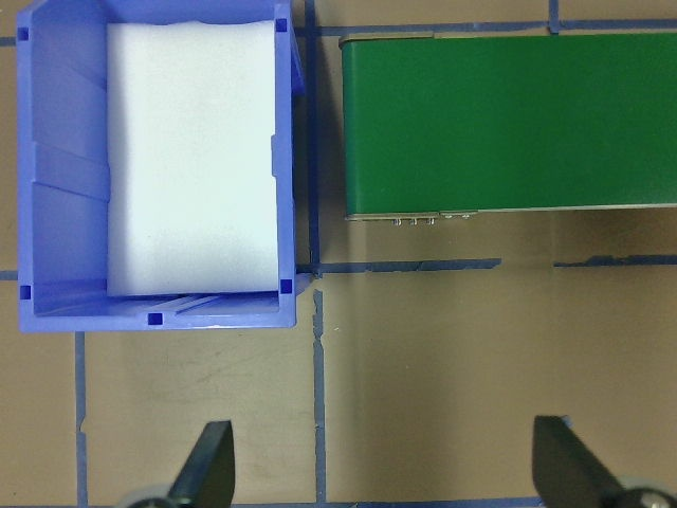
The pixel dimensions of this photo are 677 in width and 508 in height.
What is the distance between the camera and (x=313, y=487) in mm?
492

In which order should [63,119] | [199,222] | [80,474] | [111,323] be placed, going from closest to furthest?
[111,323], [63,119], [199,222], [80,474]

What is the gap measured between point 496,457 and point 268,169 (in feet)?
1.187

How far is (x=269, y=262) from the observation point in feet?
1.505

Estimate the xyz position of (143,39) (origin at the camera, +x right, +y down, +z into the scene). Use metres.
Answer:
(-0.189, -0.203, 0.463)

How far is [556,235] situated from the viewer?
0.487 meters

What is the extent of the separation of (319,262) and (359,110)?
6.07 inches

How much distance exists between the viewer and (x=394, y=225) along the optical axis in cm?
49.1

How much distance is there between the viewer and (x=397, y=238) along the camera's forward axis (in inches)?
19.30

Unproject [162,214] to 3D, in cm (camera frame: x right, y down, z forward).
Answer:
(-17.0, -3.8, 46.1)

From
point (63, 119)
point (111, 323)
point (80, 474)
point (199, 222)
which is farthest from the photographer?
point (80, 474)

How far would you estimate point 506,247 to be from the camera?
48.8cm

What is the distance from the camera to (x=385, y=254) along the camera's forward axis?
490mm

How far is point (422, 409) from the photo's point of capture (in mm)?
490

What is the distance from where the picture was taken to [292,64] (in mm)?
386

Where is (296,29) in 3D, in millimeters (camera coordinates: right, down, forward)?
(-46, -227, 492)

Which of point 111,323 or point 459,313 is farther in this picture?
point 459,313

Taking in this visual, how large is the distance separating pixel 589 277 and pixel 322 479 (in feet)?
1.100

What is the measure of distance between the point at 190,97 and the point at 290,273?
0.719ft

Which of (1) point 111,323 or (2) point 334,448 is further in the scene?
(2) point 334,448

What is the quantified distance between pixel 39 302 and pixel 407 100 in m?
0.337

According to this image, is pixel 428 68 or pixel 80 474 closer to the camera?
pixel 428 68

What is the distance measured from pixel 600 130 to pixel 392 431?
339 millimetres
